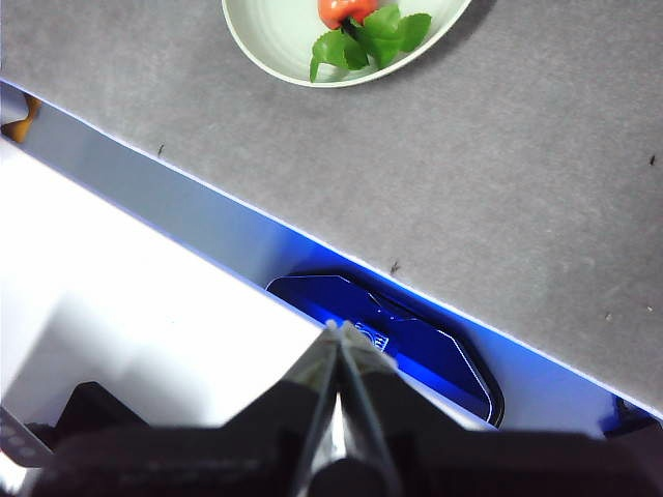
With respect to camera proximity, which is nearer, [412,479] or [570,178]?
[412,479]

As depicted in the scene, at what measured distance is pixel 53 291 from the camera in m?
0.401

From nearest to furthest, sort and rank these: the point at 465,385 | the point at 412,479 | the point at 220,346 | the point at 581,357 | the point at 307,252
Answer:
1. the point at 412,479
2. the point at 581,357
3. the point at 220,346
4. the point at 465,385
5. the point at 307,252

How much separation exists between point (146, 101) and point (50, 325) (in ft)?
0.678

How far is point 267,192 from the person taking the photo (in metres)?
0.350

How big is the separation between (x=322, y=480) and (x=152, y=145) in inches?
14.69

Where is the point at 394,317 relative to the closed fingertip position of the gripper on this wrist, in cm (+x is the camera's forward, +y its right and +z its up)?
(83.0, 11.2, -12.0)

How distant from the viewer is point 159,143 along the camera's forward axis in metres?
0.387

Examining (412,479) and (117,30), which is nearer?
(412,479)

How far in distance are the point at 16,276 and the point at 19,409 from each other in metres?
0.115

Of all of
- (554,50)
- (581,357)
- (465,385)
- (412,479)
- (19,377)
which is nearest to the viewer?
(412,479)

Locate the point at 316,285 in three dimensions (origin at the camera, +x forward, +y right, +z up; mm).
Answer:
(1032, -52, -85)

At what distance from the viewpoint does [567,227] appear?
282 mm

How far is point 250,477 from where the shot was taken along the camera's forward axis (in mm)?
53

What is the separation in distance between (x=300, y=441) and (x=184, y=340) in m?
0.304

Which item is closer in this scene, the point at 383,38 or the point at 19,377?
the point at 383,38

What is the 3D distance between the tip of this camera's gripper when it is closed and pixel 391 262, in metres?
0.185

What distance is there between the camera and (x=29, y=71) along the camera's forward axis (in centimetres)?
44.7

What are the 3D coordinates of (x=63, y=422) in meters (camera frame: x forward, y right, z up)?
(0.378, -0.223, -0.142)

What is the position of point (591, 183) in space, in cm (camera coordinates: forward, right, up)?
(28.1, 15.0, 3.8)

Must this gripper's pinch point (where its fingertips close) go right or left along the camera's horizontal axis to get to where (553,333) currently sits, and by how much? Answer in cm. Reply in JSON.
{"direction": "right", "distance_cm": 12.7}

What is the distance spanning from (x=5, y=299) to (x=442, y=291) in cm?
38.5

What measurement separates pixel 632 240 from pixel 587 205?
3.1 centimetres

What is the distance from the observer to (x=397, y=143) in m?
0.324

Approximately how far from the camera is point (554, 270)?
11.10 inches

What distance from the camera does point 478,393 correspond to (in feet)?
2.962

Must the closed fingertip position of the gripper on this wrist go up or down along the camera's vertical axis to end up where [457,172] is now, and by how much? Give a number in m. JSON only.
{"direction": "up", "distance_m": 0.075}
